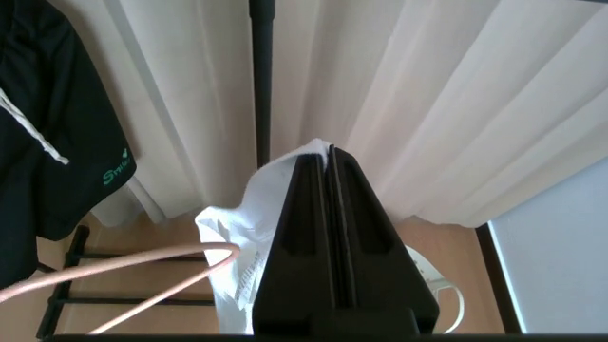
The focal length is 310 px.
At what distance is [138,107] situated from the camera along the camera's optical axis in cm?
66.1

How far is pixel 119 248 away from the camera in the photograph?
45.69 inches

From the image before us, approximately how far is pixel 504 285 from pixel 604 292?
0.360 meters

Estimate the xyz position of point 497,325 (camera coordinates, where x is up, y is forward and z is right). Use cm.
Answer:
(-61.4, 119.1, 76.9)

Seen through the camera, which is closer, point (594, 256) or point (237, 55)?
point (237, 55)

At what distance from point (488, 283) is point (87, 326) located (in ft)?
5.074

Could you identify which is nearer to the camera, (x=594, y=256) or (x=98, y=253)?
(x=594, y=256)

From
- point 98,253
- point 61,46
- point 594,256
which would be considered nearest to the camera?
point 61,46

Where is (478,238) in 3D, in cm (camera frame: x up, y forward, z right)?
(-30.0, 133.0, 77.0)

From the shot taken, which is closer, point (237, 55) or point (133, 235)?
point (237, 55)

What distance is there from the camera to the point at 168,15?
477 mm

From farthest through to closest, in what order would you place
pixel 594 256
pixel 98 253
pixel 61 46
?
pixel 98 253 → pixel 594 256 → pixel 61 46

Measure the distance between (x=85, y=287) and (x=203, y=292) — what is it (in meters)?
0.421

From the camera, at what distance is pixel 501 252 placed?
1153 millimetres

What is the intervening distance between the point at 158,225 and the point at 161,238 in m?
0.058

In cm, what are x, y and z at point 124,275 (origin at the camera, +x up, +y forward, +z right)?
(-39.3, 112.3, -66.3)

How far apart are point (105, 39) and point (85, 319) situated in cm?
100.6

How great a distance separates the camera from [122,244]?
1168 millimetres

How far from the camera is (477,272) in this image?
130.8cm

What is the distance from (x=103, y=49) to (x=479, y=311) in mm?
1490

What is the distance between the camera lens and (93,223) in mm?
1192

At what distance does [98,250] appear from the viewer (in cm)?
114.6

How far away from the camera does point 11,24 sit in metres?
0.398
